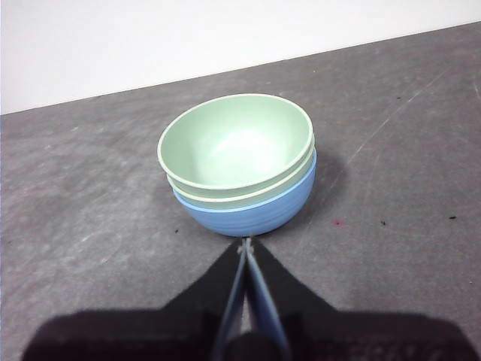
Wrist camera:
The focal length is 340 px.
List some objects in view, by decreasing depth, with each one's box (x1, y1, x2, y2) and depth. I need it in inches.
1. light green bowl: [158, 94, 313, 198]; 14.8 in
2. blue bowl: [174, 150, 316, 236]; 10.7 in
3. light green bowl: [167, 139, 315, 209]; 10.2 in

